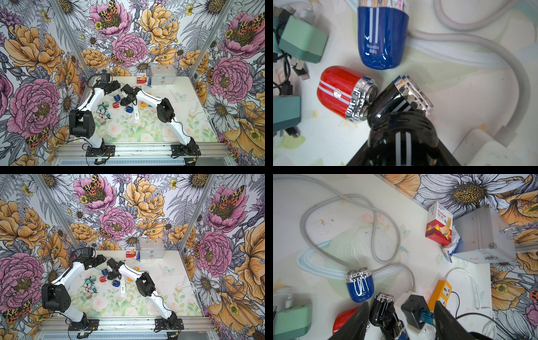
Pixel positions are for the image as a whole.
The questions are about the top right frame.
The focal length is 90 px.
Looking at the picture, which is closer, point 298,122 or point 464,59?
point 464,59

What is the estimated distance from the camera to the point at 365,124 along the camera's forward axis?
0.138 meters

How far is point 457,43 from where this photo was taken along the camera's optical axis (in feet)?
0.373

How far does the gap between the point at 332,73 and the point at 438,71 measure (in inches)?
5.09

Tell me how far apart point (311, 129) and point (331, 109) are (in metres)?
0.088

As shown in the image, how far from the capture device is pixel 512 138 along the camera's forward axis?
10.7cm

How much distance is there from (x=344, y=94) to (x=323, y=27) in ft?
0.386

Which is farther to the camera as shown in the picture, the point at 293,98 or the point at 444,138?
the point at 293,98

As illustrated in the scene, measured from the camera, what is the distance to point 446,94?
0.388 ft

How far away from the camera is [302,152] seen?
0.160 metres

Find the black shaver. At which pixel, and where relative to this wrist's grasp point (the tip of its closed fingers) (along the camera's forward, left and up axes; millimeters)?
(392, 100), offset (1, 12, 37)

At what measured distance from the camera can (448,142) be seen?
0.120 metres

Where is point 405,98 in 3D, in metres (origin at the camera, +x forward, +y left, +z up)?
(0.094, -0.003, -0.011)

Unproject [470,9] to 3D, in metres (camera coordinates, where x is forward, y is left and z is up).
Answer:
(0.110, -0.080, 0.085)

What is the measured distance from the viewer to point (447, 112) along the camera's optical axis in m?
0.119

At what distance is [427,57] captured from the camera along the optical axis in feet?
0.395

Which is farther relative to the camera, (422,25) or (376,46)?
(422,25)

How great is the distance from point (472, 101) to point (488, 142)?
4.1 centimetres
